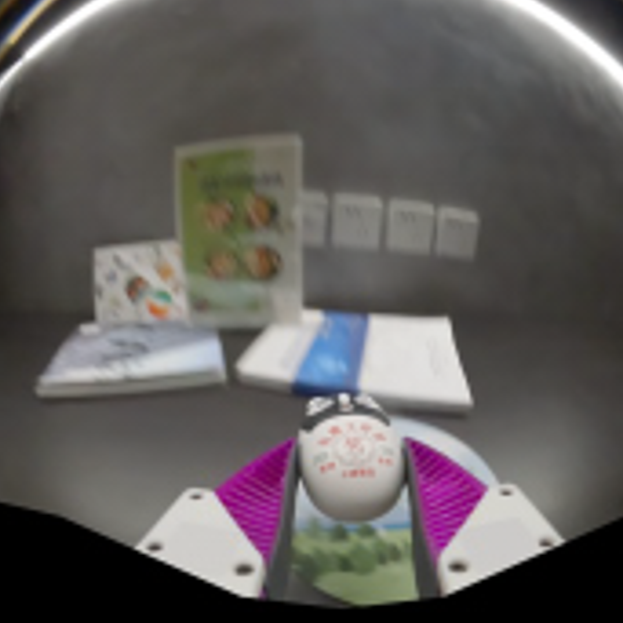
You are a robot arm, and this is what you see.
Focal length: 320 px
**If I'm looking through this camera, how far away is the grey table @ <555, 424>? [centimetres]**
30.6 centimetres

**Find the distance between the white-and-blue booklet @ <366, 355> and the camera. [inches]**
17.6 inches

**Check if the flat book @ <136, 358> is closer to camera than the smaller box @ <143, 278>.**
yes

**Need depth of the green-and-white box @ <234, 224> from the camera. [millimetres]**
499 millimetres

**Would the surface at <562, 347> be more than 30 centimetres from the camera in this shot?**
yes

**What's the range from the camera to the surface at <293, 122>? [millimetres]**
509 millimetres

